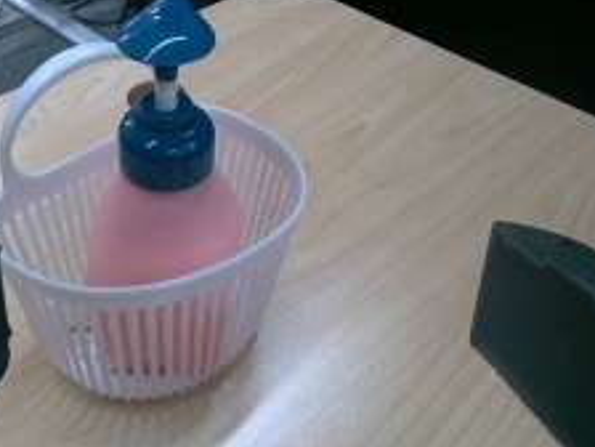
closer: the white basket seen at (x=155, y=339) or the point at (x=142, y=416) ... white basket seen at (x=155, y=339)
pink pump bottle in frame ... yes
